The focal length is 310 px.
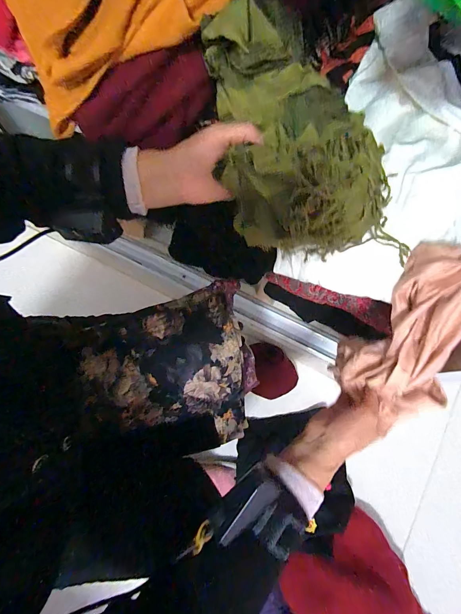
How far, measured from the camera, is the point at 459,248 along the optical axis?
0.318m

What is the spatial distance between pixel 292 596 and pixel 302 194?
2.655ft

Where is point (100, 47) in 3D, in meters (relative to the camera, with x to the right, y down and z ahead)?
(-0.110, -0.221, 0.270)

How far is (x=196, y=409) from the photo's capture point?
1.318 ft

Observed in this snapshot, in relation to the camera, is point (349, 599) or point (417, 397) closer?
point (417, 397)

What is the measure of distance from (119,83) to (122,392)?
32.6 cm

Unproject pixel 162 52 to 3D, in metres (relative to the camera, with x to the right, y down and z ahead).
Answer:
(-0.061, -0.228, 0.282)

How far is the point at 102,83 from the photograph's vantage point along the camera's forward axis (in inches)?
11.64

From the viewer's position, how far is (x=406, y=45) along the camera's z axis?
0.374m

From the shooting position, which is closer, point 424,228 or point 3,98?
point 424,228

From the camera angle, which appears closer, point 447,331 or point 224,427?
point 447,331

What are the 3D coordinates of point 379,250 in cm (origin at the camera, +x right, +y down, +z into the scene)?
(17.2, -6.5, 35.1)

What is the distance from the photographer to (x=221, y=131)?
29.4cm

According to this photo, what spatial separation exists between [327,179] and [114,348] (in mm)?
297

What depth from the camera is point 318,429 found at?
336 mm

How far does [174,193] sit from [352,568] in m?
0.825

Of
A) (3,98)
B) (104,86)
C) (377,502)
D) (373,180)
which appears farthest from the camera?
(377,502)

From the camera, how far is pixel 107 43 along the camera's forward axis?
0.887ft

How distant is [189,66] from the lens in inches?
11.75

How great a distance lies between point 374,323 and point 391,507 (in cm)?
62.4

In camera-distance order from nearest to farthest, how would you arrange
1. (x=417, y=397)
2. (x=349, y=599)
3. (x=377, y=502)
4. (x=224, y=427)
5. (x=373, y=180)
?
(x=373, y=180), (x=417, y=397), (x=224, y=427), (x=349, y=599), (x=377, y=502)

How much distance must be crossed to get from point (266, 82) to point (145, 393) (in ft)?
1.146

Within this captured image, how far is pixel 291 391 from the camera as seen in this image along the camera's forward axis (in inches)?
30.61
